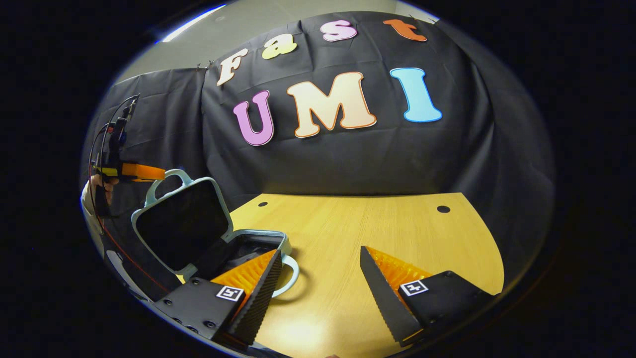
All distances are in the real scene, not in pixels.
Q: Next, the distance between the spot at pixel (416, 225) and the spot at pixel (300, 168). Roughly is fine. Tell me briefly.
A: approx 56 cm
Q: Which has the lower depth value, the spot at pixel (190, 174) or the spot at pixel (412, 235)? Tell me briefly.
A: The spot at pixel (412, 235), it seems.
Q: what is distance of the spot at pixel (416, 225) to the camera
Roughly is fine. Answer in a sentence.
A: It's roughly 44 cm from the lens.
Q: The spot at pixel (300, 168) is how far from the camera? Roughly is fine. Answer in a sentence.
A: It's 75 cm away.
